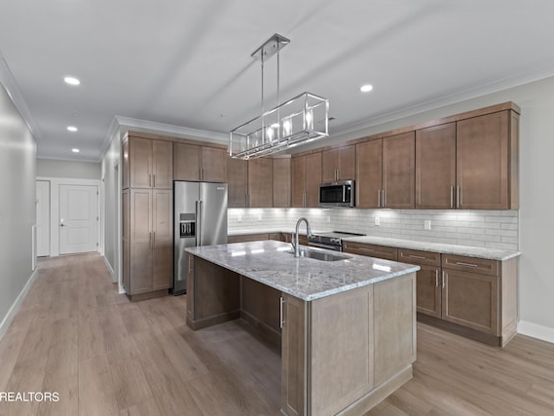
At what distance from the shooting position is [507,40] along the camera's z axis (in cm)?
240

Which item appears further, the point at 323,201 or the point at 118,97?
the point at 323,201

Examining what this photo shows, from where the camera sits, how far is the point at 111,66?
2.94m

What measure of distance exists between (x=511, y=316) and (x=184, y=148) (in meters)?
4.74

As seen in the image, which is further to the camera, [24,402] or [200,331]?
[200,331]

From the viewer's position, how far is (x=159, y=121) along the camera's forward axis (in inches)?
188

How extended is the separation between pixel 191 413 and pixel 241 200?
3.86 m

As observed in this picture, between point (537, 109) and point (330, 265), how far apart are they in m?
2.77

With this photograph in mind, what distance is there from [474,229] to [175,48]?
3.73 meters

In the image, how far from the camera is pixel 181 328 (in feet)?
10.9

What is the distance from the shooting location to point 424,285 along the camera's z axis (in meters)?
3.38

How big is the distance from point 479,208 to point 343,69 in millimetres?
2063

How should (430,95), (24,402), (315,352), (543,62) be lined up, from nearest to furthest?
1. (315,352)
2. (24,402)
3. (543,62)
4. (430,95)

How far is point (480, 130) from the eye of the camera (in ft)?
10.3

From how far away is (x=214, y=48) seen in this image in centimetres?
258

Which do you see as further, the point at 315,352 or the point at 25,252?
the point at 25,252

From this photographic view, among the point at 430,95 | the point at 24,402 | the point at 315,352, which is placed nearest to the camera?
the point at 315,352

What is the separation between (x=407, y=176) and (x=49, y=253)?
8.88m

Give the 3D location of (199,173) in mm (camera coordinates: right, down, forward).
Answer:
(-1276, -560, 4920)

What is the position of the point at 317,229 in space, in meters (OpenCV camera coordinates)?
(0.81, 0.42, 5.82)

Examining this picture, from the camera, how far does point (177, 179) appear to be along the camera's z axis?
473 cm

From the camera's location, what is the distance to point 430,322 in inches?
134

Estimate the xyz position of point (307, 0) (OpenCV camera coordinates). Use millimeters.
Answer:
(202, -1380, 1977)
